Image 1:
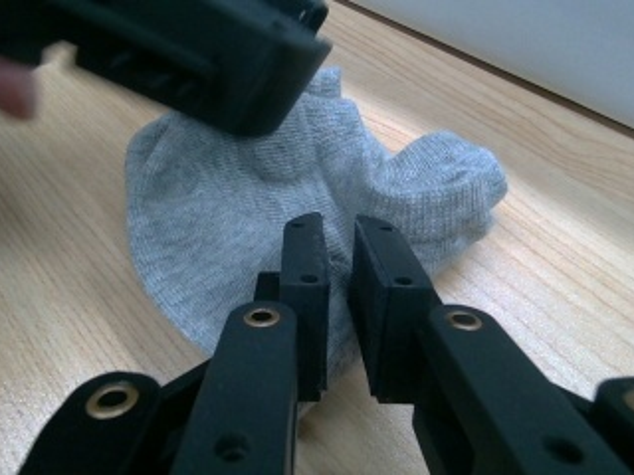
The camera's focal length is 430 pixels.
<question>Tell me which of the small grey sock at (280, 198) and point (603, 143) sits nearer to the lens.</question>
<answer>the small grey sock at (280, 198)</answer>
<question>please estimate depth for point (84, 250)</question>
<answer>12.6 cm</answer>
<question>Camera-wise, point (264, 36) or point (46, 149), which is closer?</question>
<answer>point (264, 36)</answer>
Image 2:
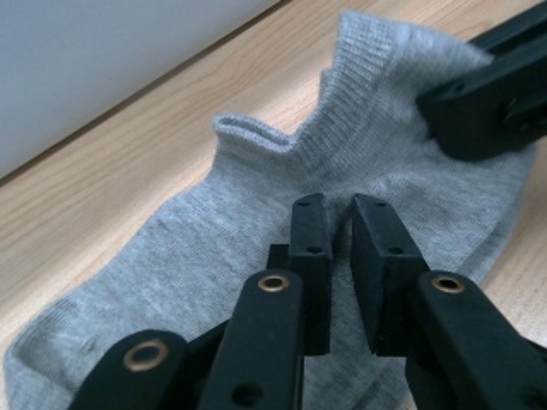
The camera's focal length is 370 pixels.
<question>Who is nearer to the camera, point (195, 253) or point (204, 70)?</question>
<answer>point (195, 253)</answer>
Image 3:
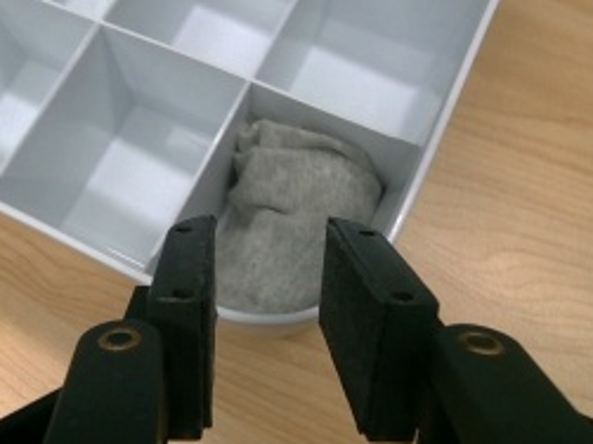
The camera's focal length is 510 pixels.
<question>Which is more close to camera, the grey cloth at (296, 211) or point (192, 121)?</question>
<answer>the grey cloth at (296, 211)</answer>
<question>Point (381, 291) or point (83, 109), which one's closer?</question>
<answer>point (381, 291)</answer>
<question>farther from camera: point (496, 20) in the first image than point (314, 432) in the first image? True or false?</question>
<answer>true</answer>
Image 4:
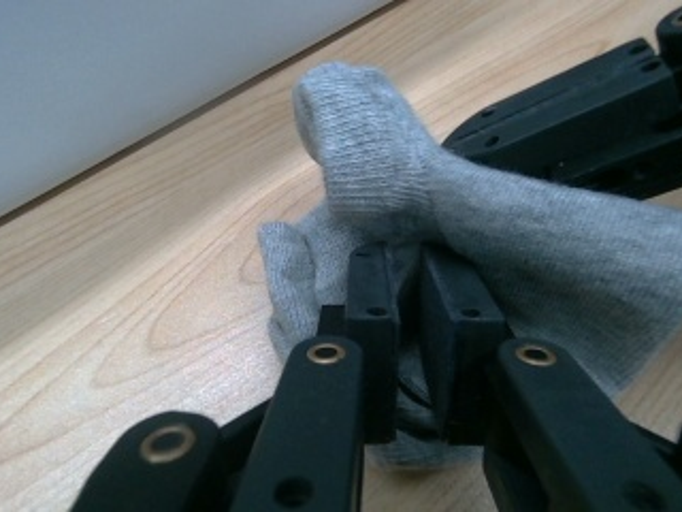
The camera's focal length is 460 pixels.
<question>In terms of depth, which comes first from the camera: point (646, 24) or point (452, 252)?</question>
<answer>point (452, 252)</answer>
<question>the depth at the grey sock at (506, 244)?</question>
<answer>7.1 cm</answer>
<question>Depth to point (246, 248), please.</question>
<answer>13.7 cm</answer>
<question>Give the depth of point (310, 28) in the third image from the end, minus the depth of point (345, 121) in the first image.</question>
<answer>7.2 cm</answer>
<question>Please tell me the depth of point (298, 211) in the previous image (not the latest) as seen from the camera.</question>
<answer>18.2 cm</answer>
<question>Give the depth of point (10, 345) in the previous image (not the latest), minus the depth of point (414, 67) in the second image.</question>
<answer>11.4 cm</answer>
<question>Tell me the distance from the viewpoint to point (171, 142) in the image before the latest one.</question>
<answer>22.5 cm</answer>
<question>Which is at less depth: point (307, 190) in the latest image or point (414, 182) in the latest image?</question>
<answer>point (414, 182) in the latest image</answer>
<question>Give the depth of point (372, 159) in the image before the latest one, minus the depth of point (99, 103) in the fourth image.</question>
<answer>4.1 cm</answer>
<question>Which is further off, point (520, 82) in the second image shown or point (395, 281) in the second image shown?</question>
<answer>point (520, 82) in the second image shown</answer>
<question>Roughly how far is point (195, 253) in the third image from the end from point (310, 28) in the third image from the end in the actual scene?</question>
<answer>12.4 cm</answer>
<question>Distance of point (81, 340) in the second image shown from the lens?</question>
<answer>9.2 cm</answer>
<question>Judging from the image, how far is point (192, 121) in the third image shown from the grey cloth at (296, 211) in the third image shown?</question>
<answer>7.3 cm</answer>
